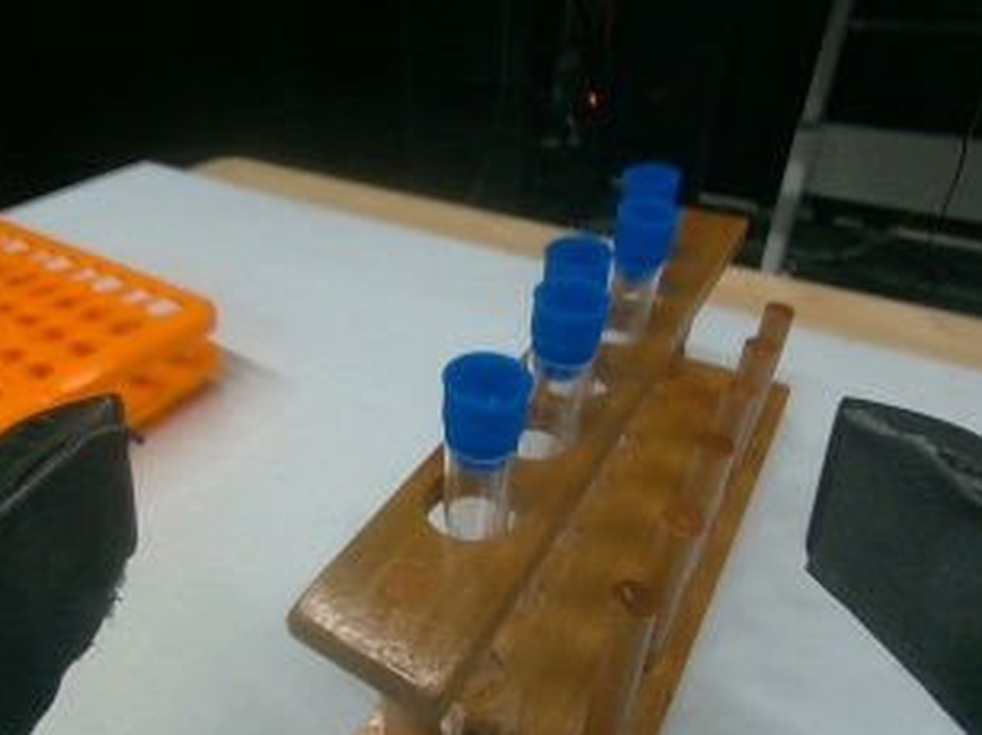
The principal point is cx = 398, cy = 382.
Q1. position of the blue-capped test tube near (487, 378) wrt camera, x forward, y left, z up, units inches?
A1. (5.1, -0.7, 0.0)

